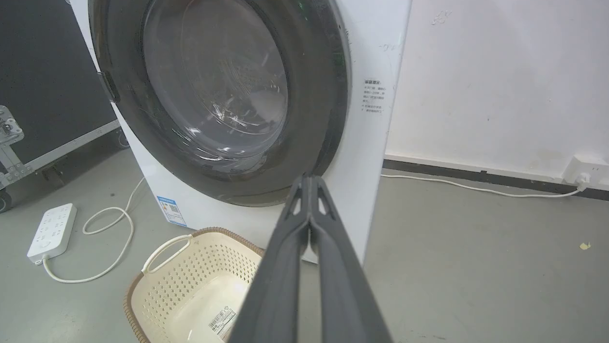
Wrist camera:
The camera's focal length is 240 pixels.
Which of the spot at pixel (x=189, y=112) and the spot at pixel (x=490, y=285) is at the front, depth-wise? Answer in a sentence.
In the depth comparison of the spot at pixel (x=189, y=112) and the spot at pixel (x=490, y=285), the closer one is the spot at pixel (x=189, y=112).

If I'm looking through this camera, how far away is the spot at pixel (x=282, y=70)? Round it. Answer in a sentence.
From where the picture was taken, the spot at pixel (x=282, y=70) is about 38cm away.

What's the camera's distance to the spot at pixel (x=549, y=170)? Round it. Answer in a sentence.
The camera sees the spot at pixel (x=549, y=170) at a depth of 82cm.

